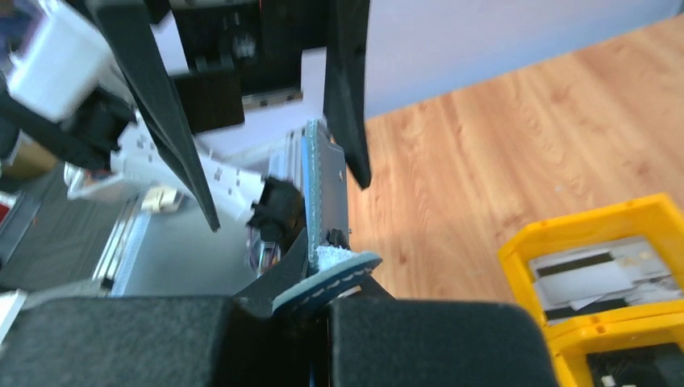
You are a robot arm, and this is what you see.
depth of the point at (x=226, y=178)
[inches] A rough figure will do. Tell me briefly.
20 inches.
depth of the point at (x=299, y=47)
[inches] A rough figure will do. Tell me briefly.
9 inches.
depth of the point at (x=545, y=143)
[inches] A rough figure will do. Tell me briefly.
22 inches.
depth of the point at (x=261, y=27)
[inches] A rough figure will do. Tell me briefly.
8 inches.
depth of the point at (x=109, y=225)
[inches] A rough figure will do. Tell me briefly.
95 inches.
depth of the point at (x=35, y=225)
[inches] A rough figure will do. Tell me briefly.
113 inches.
